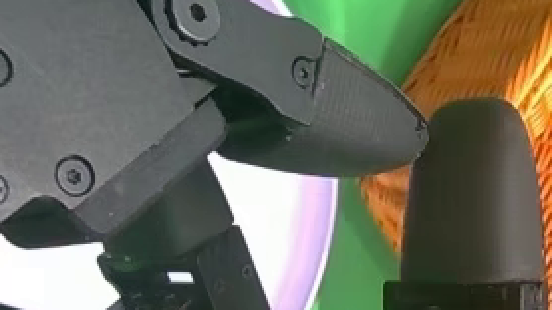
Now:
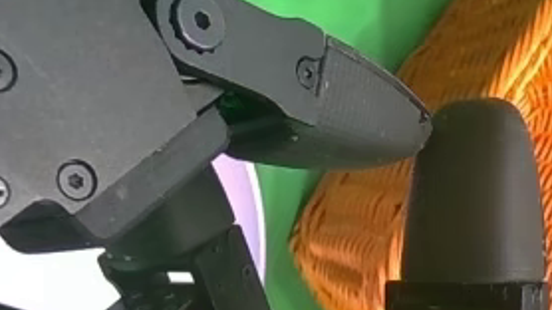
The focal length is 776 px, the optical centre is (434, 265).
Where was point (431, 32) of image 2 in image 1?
out of view
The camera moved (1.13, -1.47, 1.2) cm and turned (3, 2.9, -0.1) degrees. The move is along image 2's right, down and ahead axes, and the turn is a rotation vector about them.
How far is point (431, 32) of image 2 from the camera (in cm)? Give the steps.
Match in image 1: out of view, so can't triangulate
Depth ~ 42.5 cm
